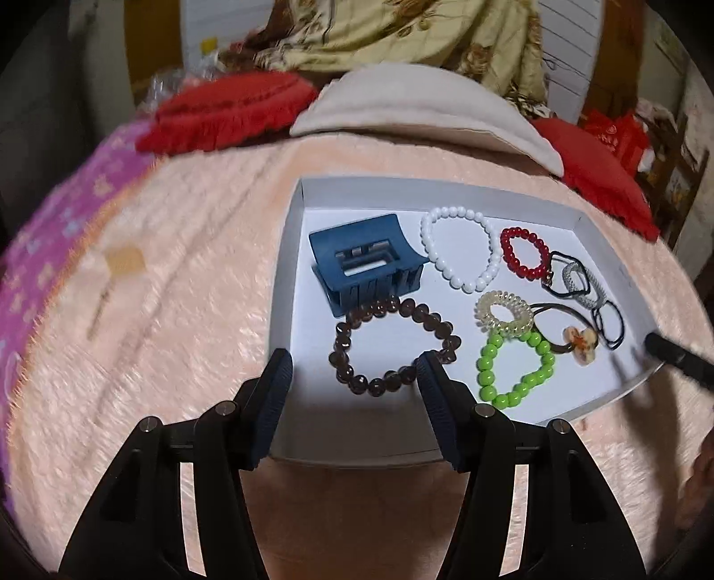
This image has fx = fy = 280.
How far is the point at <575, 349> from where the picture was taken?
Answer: Approximately 15cm.
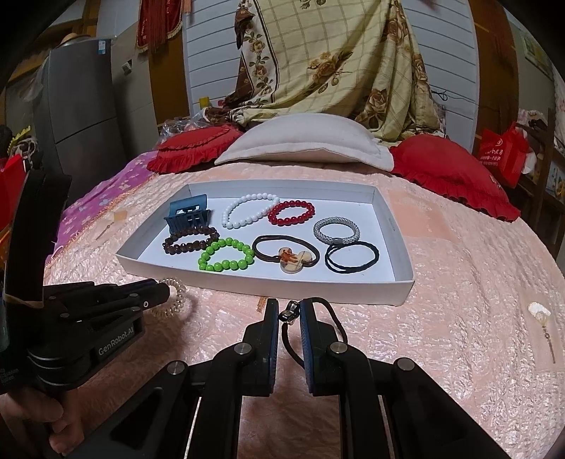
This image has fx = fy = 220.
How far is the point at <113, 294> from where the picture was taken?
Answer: Approximately 13cm.
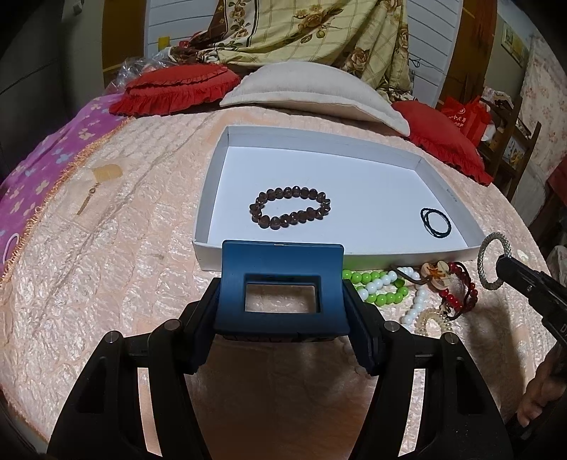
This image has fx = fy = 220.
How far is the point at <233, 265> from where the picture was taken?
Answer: Approximately 11cm.
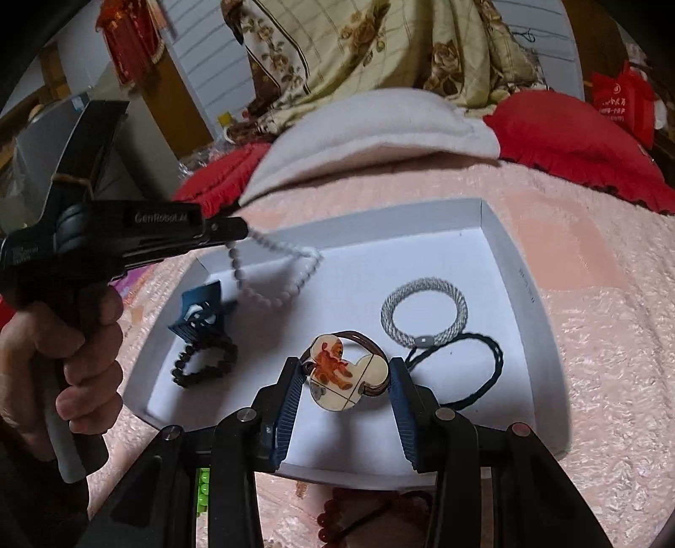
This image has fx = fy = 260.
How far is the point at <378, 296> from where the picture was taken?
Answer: Approximately 20cm.
